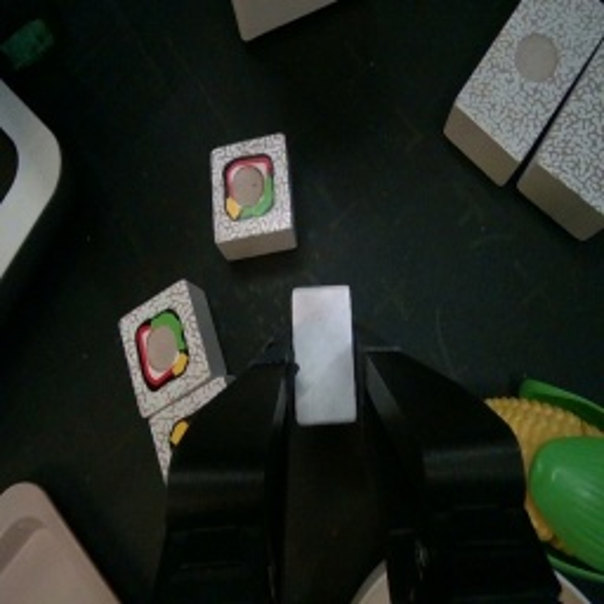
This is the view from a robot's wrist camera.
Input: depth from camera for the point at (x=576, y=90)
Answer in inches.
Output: 6.8
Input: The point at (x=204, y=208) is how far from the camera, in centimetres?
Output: 21.3
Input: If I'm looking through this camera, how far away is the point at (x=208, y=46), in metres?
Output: 0.230
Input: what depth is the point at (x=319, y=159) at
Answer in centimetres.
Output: 21.0
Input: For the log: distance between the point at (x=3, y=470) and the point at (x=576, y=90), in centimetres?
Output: 32.8
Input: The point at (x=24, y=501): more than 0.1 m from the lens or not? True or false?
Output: true
